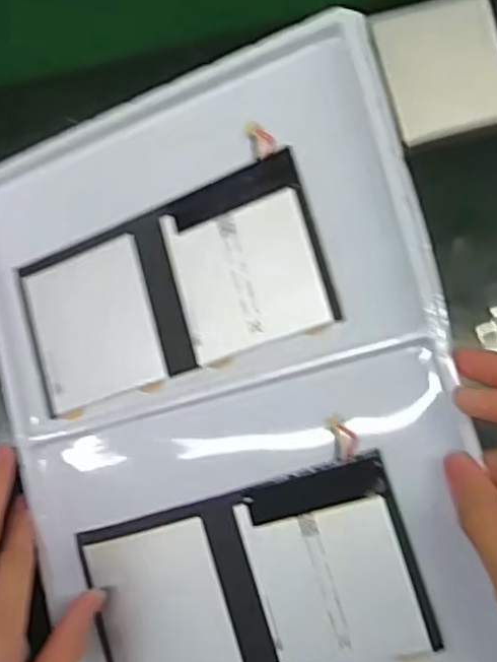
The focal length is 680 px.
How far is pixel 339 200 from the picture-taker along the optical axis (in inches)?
13.20

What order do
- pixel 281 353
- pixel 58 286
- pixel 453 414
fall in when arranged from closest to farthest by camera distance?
pixel 453 414 < pixel 281 353 < pixel 58 286

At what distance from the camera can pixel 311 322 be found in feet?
1.103

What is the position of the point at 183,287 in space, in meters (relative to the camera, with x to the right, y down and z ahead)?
(-0.035, -0.023, 0.361)

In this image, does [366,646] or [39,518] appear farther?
[39,518]

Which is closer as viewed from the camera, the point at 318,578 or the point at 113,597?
the point at 318,578

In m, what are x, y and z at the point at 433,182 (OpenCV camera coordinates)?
(0.113, -0.091, 0.430)

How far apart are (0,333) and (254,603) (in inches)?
8.10

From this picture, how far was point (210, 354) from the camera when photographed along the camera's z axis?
1.161ft

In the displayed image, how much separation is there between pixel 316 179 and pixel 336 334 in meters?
0.077

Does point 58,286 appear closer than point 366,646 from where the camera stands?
No

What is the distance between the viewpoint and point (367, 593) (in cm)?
31.4

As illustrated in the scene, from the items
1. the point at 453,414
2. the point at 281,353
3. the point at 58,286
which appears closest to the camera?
the point at 453,414

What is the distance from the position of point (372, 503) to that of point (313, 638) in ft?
0.236

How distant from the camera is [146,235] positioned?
371 millimetres

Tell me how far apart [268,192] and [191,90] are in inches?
2.78

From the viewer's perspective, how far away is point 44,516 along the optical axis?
1.223ft

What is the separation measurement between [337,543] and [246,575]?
0.050 m

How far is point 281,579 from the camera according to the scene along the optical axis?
0.329 metres

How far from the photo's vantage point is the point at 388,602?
310 millimetres

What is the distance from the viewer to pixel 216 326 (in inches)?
13.89

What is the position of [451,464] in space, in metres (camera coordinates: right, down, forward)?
(0.087, 0.057, 0.295)

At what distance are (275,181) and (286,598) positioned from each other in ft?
0.678
